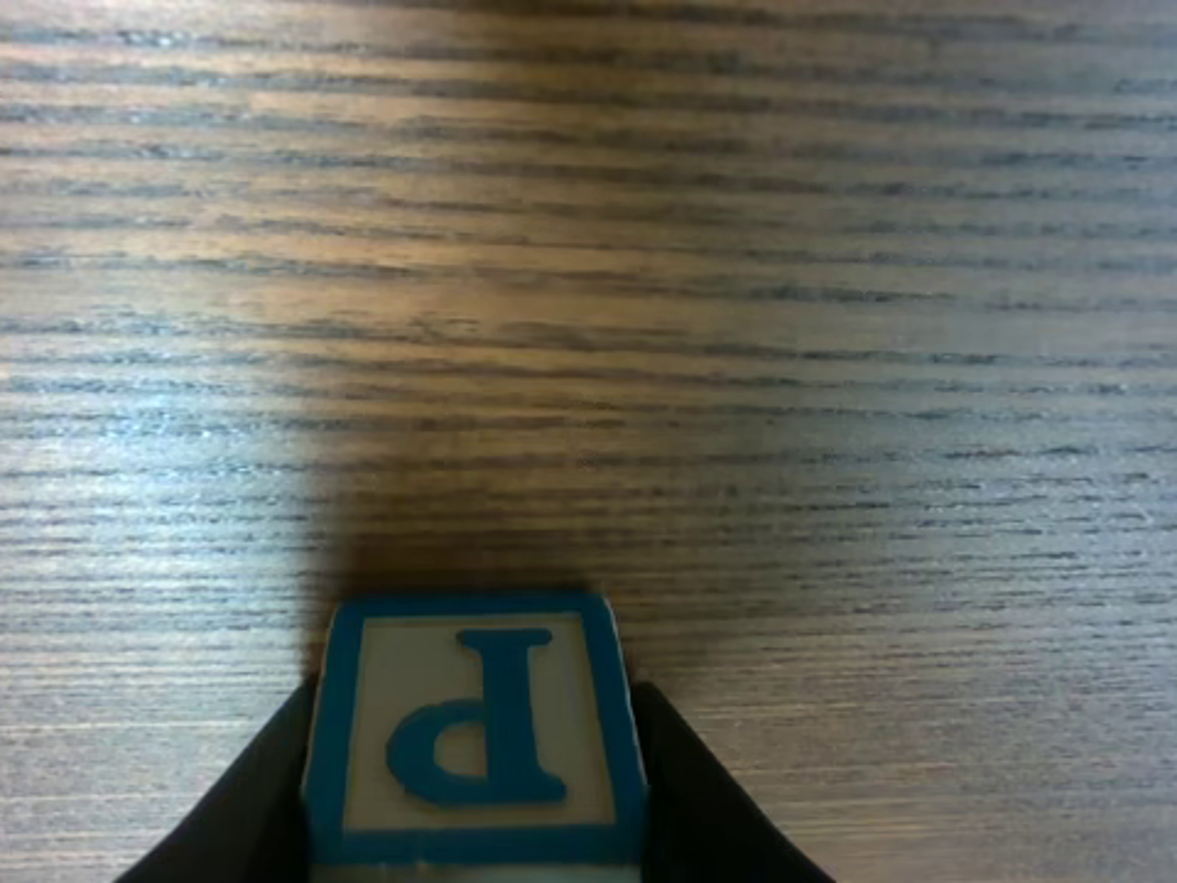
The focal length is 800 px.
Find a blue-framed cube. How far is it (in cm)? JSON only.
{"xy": [474, 759], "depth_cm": 7.2}
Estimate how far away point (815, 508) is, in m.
0.08
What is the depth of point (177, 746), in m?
0.10
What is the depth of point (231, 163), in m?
0.06
